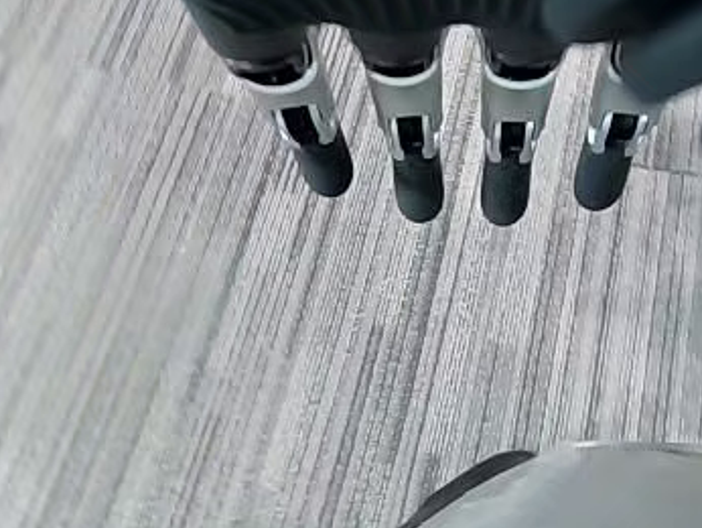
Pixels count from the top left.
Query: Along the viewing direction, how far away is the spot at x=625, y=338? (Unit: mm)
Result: around 448 millimetres
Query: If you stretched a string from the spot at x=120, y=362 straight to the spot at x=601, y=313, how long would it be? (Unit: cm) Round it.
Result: around 36 centimetres
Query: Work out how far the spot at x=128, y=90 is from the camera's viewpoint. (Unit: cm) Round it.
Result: around 59 centimetres
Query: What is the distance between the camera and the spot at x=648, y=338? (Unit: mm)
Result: around 446 millimetres
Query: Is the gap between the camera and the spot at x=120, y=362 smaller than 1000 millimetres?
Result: yes
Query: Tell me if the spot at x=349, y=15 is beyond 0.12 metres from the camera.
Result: no
